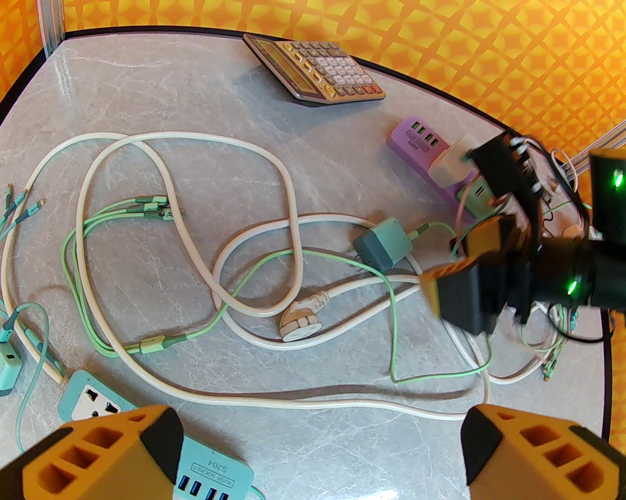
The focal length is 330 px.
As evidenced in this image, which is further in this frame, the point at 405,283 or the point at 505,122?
the point at 505,122

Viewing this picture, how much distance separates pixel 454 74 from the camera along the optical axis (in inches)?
18.51

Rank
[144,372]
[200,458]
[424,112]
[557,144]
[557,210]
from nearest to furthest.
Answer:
[200,458] < [144,372] < [424,112] < [557,210] < [557,144]

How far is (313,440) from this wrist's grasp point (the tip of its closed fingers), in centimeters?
19.8

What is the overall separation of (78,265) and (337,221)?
0.846 feet

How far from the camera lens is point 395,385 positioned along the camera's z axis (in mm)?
298

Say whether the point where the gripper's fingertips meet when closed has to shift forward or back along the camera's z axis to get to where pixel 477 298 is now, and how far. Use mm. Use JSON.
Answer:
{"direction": "forward", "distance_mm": 124}

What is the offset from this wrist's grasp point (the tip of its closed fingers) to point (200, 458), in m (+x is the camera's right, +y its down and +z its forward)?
(-0.080, 0.101, 0.109)

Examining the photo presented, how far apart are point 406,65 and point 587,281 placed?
1.502 ft

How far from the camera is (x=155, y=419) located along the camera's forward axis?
0.076 meters

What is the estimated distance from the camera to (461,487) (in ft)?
0.913

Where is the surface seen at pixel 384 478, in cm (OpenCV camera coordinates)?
(6.9, 21.0, 26.1)

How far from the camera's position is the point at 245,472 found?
20.6cm

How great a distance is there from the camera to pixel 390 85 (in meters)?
0.452

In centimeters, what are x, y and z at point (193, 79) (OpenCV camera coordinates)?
(-15.0, -22.9, 34.0)

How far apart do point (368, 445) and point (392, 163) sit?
1.058ft

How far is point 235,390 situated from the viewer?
0.830 ft

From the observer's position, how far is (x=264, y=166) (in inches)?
12.94

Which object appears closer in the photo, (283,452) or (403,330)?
(283,452)

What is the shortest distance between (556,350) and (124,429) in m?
0.546

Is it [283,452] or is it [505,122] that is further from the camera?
[505,122]

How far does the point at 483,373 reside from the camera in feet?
1.091

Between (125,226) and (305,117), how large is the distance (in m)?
0.241

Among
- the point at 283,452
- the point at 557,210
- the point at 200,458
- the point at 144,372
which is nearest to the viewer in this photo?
the point at 200,458

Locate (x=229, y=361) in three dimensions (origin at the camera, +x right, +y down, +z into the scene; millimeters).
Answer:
(-70, 82, 259)

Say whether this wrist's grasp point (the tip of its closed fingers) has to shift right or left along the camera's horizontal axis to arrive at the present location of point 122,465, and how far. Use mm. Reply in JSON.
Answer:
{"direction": "left", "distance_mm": 40}

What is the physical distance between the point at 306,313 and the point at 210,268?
0.306ft
